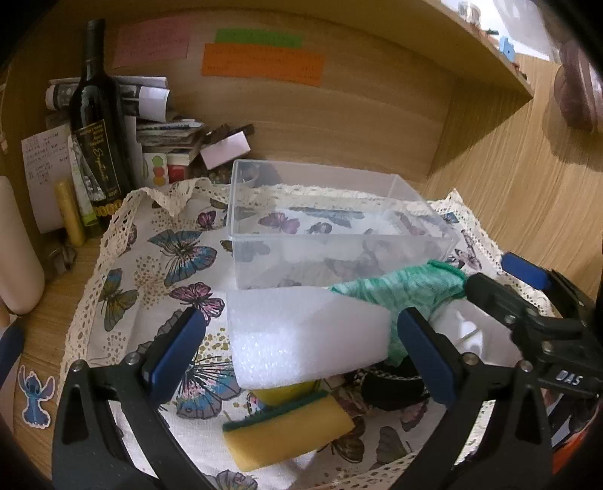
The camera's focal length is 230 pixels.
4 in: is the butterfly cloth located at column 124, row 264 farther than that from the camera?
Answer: yes
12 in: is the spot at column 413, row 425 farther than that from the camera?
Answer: no
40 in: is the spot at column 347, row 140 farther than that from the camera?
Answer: no
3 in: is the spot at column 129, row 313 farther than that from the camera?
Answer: yes
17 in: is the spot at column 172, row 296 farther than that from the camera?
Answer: no
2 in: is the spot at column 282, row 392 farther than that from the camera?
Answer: yes
